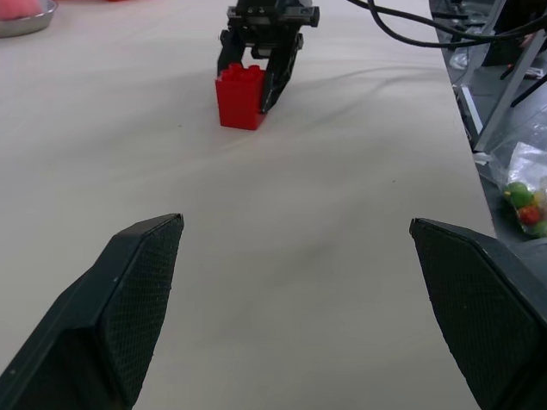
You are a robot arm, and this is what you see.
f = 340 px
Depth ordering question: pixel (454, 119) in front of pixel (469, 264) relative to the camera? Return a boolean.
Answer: false
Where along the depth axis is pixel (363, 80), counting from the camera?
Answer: roughly 14.0 inches
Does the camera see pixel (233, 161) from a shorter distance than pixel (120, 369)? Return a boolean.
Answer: false
